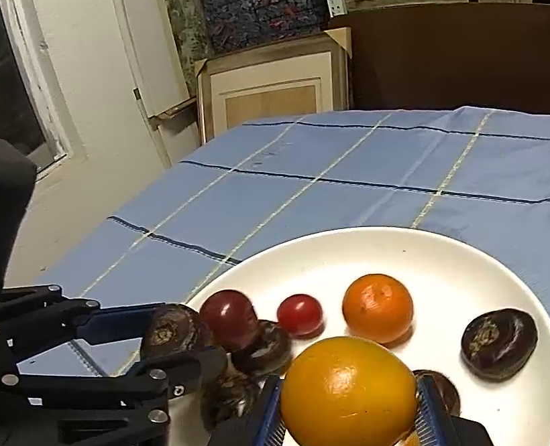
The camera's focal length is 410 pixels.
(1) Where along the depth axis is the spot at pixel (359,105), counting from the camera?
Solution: 1267 millimeters from the camera.
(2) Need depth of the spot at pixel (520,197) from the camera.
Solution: 359 millimeters or so.
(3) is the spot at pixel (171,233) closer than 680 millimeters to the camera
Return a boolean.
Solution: True
